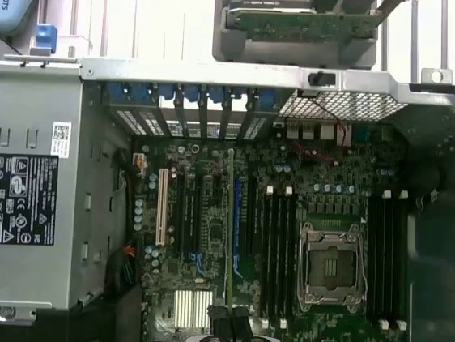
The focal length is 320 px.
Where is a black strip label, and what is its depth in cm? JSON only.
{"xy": [22, 181], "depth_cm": 22.4}
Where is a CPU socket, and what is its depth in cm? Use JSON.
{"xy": [331, 267], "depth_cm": 36.9}
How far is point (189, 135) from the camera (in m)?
0.365
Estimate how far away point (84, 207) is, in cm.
24.5
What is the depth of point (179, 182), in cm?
36.6
